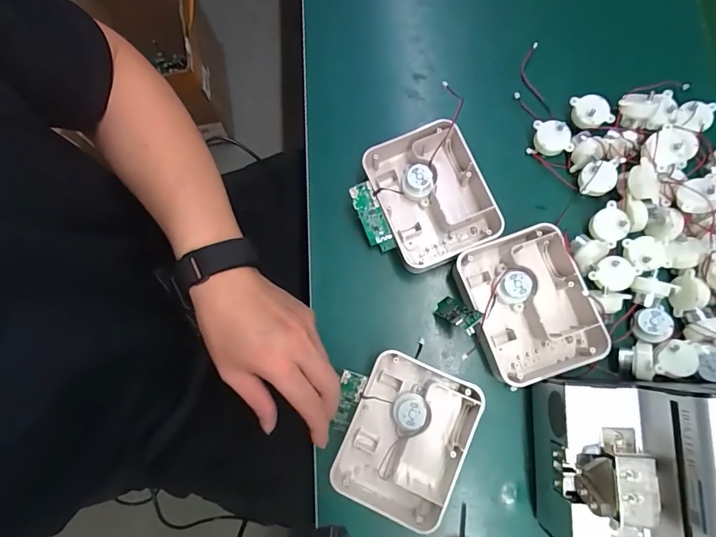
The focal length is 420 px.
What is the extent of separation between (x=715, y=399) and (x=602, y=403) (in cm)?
7.6

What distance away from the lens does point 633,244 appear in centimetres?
39.6

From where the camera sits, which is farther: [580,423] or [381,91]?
[381,91]

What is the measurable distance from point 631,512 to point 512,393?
131 mm

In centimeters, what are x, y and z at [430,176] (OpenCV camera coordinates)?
(7.0, -8.8, 40.7)

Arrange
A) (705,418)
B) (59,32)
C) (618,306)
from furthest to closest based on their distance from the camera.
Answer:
(618,306)
(59,32)
(705,418)

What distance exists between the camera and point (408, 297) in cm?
42.8

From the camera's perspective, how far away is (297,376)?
319mm

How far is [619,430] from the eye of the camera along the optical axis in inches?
12.42

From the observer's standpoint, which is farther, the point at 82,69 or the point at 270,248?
the point at 270,248

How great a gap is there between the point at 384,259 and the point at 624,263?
8.82 inches

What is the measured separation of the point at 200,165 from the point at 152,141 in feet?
0.133

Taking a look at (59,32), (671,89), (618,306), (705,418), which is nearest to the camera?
(705,418)

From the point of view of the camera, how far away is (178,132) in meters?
0.364

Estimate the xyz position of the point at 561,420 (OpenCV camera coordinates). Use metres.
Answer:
(0.159, 0.118, 0.332)

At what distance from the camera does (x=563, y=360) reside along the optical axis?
393 mm

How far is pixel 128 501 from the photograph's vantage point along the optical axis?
20.46 inches

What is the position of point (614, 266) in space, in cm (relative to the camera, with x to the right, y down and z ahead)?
(23.7, -0.2, 39.3)

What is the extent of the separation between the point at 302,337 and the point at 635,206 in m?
0.330

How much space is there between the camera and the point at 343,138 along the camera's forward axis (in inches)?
18.80

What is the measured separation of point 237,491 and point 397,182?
373mm

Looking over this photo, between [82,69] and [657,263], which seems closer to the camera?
[82,69]

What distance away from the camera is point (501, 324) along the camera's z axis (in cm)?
40.7
